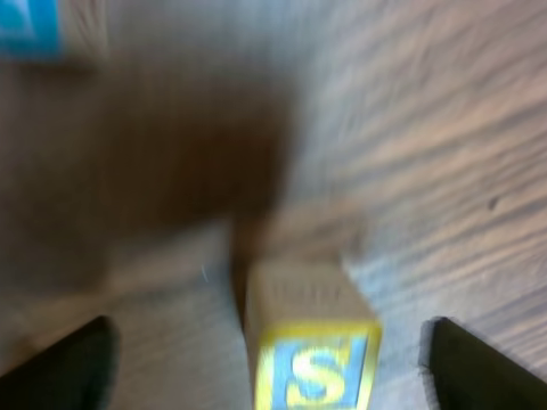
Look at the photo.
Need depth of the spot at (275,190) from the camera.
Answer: Around 10.4 centimetres.
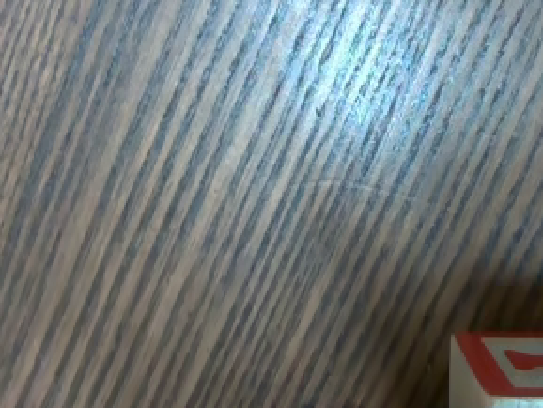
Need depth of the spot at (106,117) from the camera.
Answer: Around 11.1 centimetres.
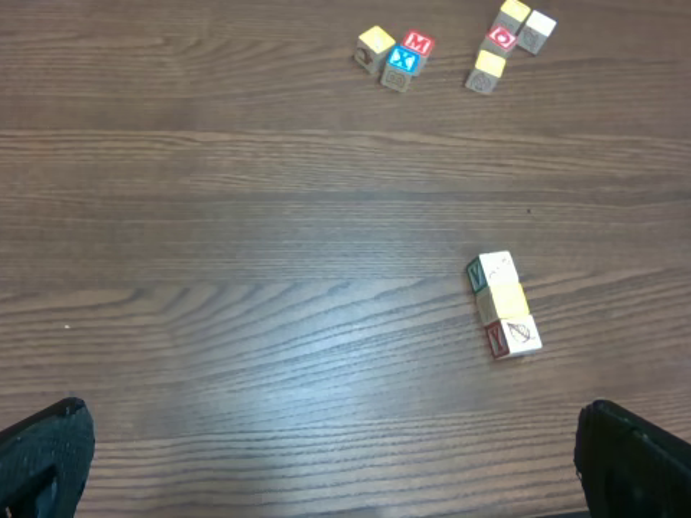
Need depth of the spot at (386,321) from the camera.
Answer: Around 41.3 centimetres.
